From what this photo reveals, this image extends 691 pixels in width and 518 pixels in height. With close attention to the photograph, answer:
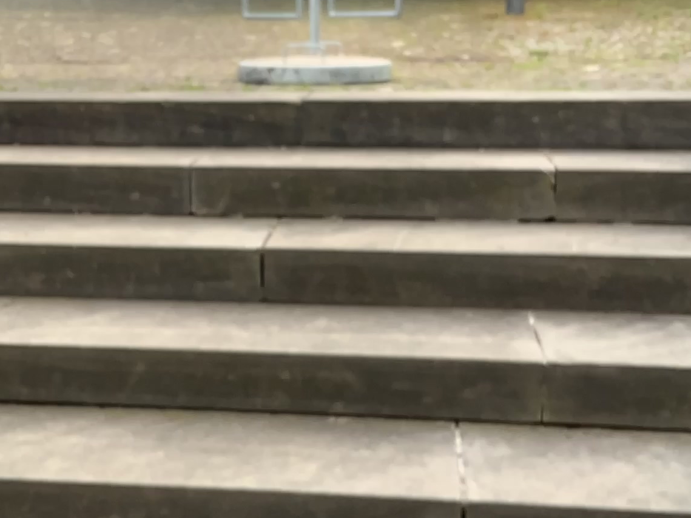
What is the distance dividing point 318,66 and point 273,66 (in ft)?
0.51

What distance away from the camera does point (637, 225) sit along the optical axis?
2497 mm

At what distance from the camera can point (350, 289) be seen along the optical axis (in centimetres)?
247

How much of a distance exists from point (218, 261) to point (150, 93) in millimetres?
804

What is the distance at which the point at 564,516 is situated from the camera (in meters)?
1.84

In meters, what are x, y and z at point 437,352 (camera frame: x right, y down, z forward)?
(0.20, 0.20, 2.14)

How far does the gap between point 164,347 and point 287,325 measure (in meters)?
0.30

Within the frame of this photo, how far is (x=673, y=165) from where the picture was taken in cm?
264

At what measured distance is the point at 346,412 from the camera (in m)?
2.08

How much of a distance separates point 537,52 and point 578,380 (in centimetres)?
244

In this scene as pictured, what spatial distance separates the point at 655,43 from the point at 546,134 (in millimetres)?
1923

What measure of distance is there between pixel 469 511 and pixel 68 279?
1.22 metres

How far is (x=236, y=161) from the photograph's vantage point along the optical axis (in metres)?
2.75

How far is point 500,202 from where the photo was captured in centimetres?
258

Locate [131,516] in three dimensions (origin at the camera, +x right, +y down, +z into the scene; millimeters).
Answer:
(-416, 502, 1890)

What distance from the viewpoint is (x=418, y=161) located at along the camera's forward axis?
270 cm

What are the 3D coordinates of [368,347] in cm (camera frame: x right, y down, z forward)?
(5, 20, 218)

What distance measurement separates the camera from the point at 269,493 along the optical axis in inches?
74.6
